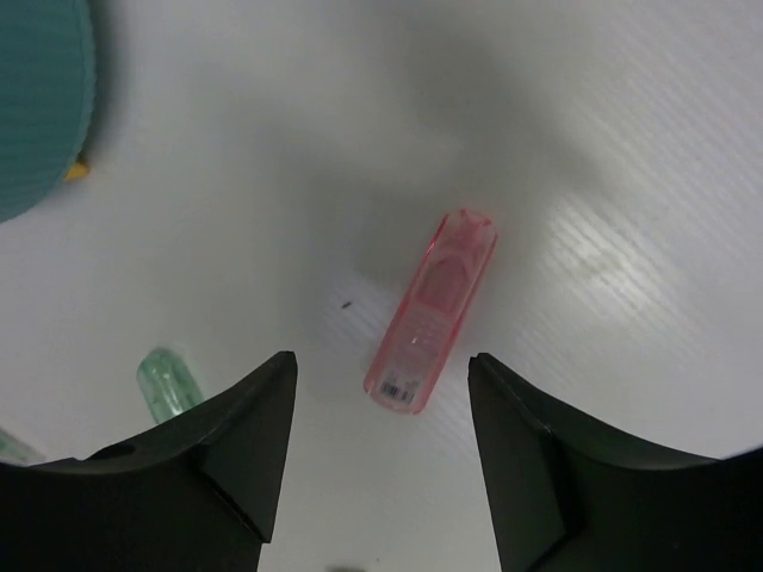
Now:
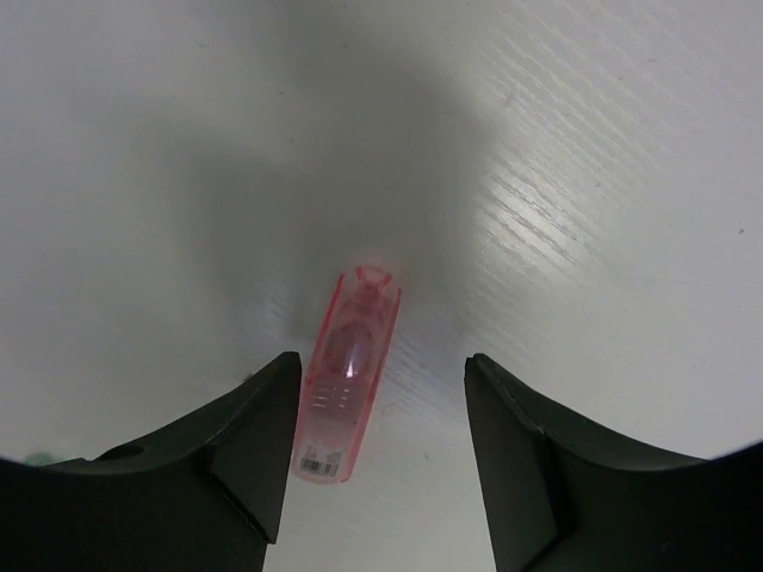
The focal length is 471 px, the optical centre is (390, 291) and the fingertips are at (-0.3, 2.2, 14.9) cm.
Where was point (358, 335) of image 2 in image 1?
[454, 269]
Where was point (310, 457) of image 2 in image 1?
[391, 381]
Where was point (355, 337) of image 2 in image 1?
[450, 271]
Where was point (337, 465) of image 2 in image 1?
[413, 394]
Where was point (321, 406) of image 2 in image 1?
[409, 334]
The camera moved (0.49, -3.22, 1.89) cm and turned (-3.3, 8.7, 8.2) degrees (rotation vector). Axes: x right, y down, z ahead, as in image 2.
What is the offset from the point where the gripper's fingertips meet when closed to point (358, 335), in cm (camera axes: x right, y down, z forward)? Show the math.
In image 1: (454, 269)
Lens distortion: small
Corrected for the turn = (454, 269) rotated by (3.3, -8.7, -8.2) degrees = (377, 238)
Disparity in y = 238 − 335 = -97 px
Pixels from centre = 238 − 291 = -53 px
Depth = (focal length × move down − pixels from centre × move ahead) ÷ disparity = (471 × (-3.22) − (-53) × 1.89) ÷ (-97) = (-1516.62 − (-100.17)) ÷ (-97) = -1416.45 ÷ (-97) = 14.6 cm
Right of the camera = (x − centre x) × depth ÷ focal length = (358 − 390) × 14.6 ÷ 471 = -1.0 cm
Down from the camera = (y − centre y) × depth ÷ focal length = (335 − 291) × 14.6 ÷ 471 = 1.4 cm
Offset = (right, down, depth) − fingertips = (-1.0, 1.4, 14.6) − (-0.3, 2.2, 14.9) = (-0.7, -0.8, -0.3) cm
Is that point where the fingertips would close? yes
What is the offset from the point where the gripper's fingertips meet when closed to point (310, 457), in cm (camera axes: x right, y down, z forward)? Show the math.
In image 1: (391, 381)
Lens distortion: small
Corrected for the turn = (391, 381) rotated by (3.3, -8.7, -8.2) degrees = (330, 358)
Disparity in y = 358 − 457 = -99 px
Pixels from centre = 358 − 291 = 67 px
Depth = (focal length × move down − pixels from centre × move ahead) ÷ disparity = (471 × (-3.22) − 67 × 1.89) ÷ (-99) = (-1516.62 − 126.63) ÷ (-99) = -1643.25 ÷ (-99) = 16.6 cm
Right of the camera = (x − centre x) × depth ÷ focal length = (310 − 390) × 16.6 ÷ 471 = -2.8 cm
Down from the camera = (y − centre y) × depth ÷ focal length = (457 − 291) × 16.6 ÷ 471 = 5.9 cm
Offset = (right, down, depth) − fingertips = (-2.8, 5.9, 16.6) − (-0.3, 2.2, 14.9) = (-2.5, 3.7, 1.7) cm
Is that point where the fingertips would close? no
